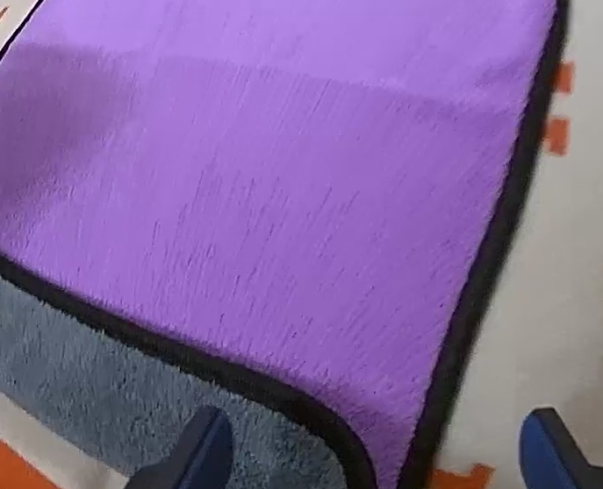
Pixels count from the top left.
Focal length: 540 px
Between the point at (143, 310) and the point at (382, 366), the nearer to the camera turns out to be the point at (382, 366).
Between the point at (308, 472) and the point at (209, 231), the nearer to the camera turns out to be the point at (308, 472).
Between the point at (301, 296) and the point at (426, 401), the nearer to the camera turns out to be the point at (426, 401).
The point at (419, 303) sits 157 millimetres from the camera.
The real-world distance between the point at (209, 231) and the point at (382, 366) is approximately 76 millimetres.
